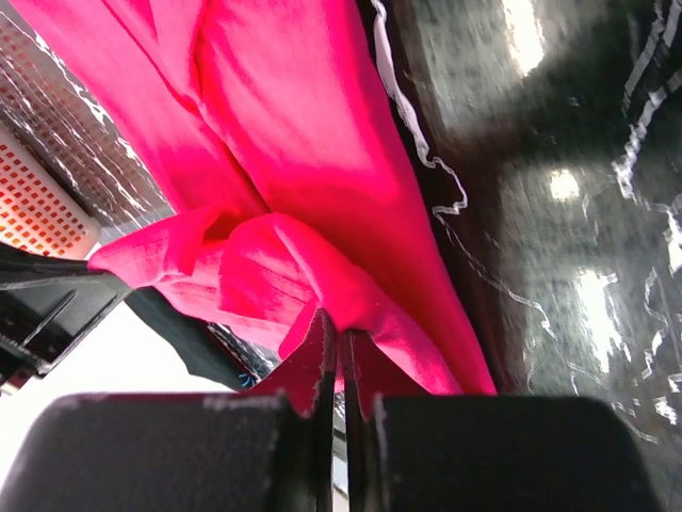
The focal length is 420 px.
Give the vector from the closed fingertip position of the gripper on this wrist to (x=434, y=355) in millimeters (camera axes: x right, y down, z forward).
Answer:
(37, 18, 17)

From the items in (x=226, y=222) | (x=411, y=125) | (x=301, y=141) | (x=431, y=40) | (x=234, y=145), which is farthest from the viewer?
(x=226, y=222)

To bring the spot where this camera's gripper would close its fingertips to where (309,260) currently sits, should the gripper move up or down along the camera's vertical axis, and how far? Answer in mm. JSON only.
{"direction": "up", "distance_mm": 19}

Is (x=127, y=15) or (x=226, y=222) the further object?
(x=226, y=222)

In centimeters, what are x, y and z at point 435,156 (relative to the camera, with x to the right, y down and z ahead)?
(3.0, -3.4, 13.8)

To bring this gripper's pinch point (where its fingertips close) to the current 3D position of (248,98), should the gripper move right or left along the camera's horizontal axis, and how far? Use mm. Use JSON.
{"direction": "left", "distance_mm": 35}

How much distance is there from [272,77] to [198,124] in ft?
0.252

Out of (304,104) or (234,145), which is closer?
(304,104)

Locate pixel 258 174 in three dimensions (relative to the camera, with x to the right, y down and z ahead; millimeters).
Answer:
(-39, -39, 189)

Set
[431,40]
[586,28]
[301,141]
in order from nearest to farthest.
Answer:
[586,28] < [431,40] < [301,141]

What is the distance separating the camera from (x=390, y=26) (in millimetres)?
115

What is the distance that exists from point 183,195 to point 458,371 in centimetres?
20.1

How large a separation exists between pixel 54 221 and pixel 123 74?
1.412ft

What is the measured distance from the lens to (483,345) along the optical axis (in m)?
0.199

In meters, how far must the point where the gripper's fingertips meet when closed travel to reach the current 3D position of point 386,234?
0.036

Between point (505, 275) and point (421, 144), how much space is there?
0.060 meters

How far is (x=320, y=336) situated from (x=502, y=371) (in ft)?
0.430

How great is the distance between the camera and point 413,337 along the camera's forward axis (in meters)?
0.157

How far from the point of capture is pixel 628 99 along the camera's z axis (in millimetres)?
93

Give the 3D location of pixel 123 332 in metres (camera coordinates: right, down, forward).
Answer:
(-0.443, 0.143, 0.825)

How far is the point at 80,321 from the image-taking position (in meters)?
0.272

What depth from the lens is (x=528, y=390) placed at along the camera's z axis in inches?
8.00

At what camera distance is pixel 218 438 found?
0.105 feet

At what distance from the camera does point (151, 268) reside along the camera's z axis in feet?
0.741

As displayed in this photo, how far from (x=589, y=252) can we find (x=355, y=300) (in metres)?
0.074

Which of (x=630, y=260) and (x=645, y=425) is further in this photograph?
(x=645, y=425)

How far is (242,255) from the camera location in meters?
0.186
